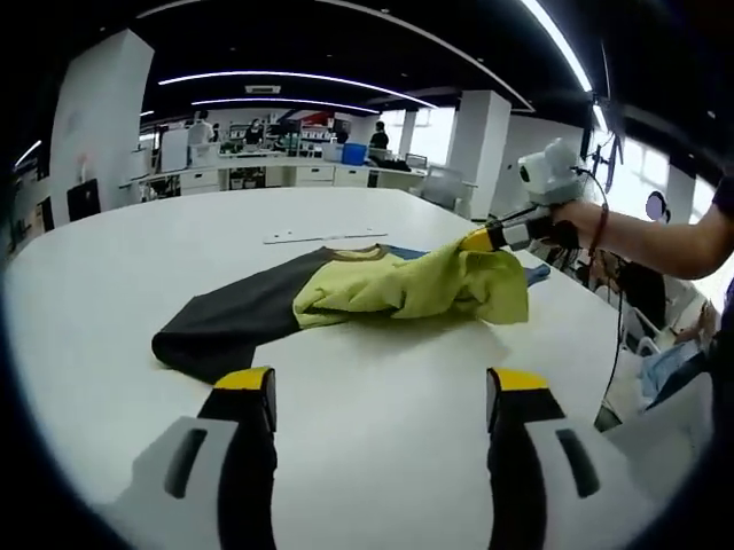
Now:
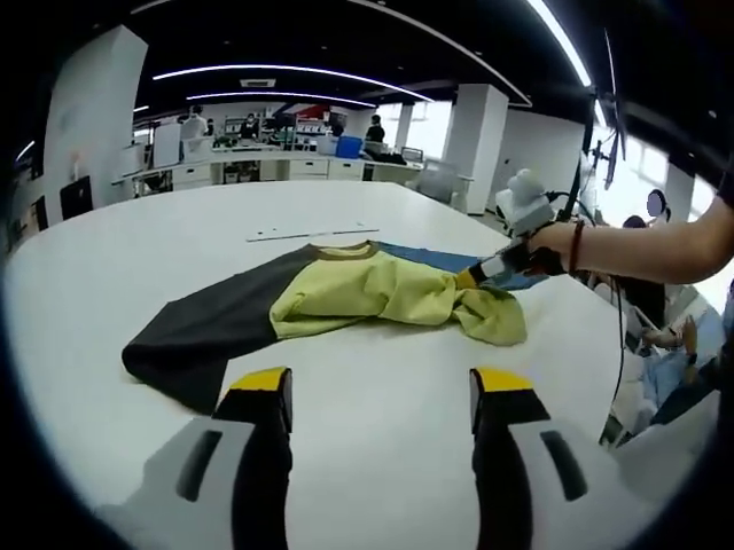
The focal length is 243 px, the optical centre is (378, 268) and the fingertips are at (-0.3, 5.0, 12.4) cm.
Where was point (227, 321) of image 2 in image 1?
[252, 312]
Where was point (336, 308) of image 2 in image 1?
[352, 303]
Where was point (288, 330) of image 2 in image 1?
[309, 321]
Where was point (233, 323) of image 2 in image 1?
[258, 314]
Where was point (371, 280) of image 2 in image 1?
[382, 279]
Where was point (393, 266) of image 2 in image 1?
[402, 267]
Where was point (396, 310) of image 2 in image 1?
[408, 306]
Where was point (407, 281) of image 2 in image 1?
[417, 280]
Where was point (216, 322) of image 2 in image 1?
[242, 313]
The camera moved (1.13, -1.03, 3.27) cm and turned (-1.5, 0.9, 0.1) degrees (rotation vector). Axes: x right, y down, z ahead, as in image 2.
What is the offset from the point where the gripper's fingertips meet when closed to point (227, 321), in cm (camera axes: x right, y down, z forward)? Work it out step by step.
Match in image 1: (252, 312)
Lens distortion: too large to triangulate
Depth by eye ≈ 22.7 cm
Right of the camera ≈ -16.7 cm
Down from the camera ≈ 5.9 cm
From the fingertips = (right, down, depth) - fingertips = (-16.7, 5.9, 22.7) - (-0.3, 5.0, 12.4) = (-16.4, 0.9, 10.3) cm
Would closing now pinch that exact spot? no
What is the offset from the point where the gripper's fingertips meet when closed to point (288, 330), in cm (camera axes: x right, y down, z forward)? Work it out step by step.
Match in image 1: (309, 321)
Lens distortion: too large to triangulate
Depth by eye ≈ 23.7 cm
Right of the camera ≈ -9.5 cm
Down from the camera ≈ 6.5 cm
From the fingertips = (right, down, depth) - fingertips = (-9.5, 6.5, 23.7) - (-0.3, 5.0, 12.4) = (-9.2, 1.5, 11.3) cm
Would closing now pinch that exact spot? no
